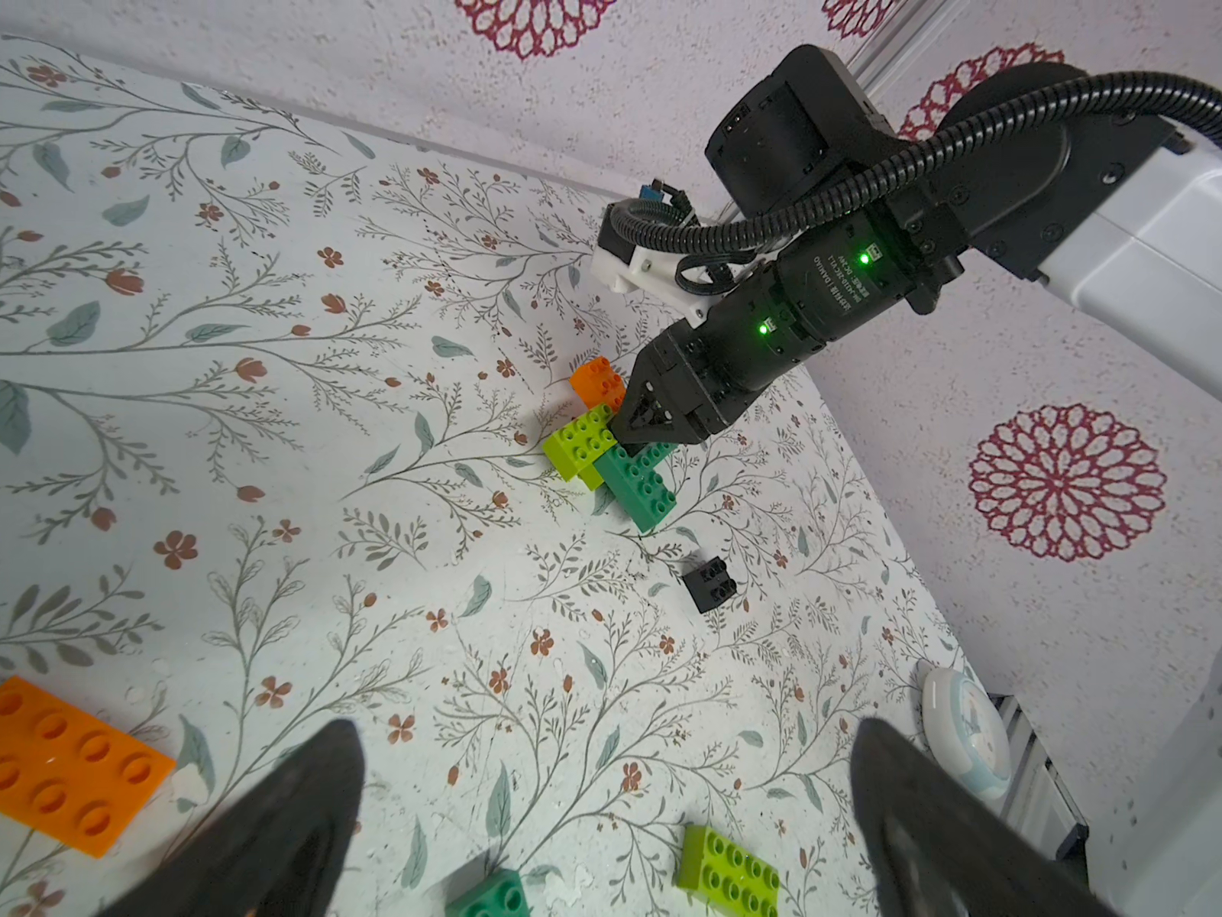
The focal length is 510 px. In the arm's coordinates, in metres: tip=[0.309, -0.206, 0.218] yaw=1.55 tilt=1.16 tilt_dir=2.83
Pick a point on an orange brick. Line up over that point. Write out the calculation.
Orange brick: at (31, 756)
Spot straight below the gripper: (369, 797)
Error right in the image ~ -0.121 m
Error up in the image ~ 0.008 m
Image right, in the arm's axes = (cos(yaw), sin(yaw)) = (cos(1.55), sin(1.55)) = (0.021, 1.000)
Image up, in the arm's axes = (-sin(yaw), cos(yaw)) = (-1.000, 0.021)
Move = error right * image right + error up * image up = -0.121 * (0.021, 1.000) + 0.008 * (-1.000, 0.021) = (-0.011, -0.121) m
New position = tip + move = (0.309, -0.206) + (-0.011, -0.121) = (0.298, -0.327) m
Length of the move = sqrt((-0.011)**2 + (-0.121)**2) = 0.121 m
Lined up to begin with (within 0.02 m)? 0.121 >= 0.02, so no
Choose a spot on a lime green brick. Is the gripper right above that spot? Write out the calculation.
Lime green brick: at (586, 437)
Spot straight below the gripper: (369, 797)
Error right in the image ~ 0.093 m
Error up in the image ~ 0.213 m
Image right, in the arm's axes = (cos(yaw), sin(yaw)) = (cos(1.55), sin(1.55)) = (0.021, 1.000)
Image up, in the arm's axes = (-sin(yaw), cos(yaw)) = (-1.000, 0.021)
Move = error right * image right + error up * image up = 0.093 * (0.021, 1.000) + 0.213 * (-1.000, 0.021) = (-0.211, 0.097) m
New position = tip + move = (0.309, -0.206) + (-0.211, 0.097) = (0.098, -0.109) m
Length of the move = sqrt((-0.211)**2 + 0.097**2) = 0.232 m
Lined up (within 0.02 m)? 0.232 >= 0.02, so no
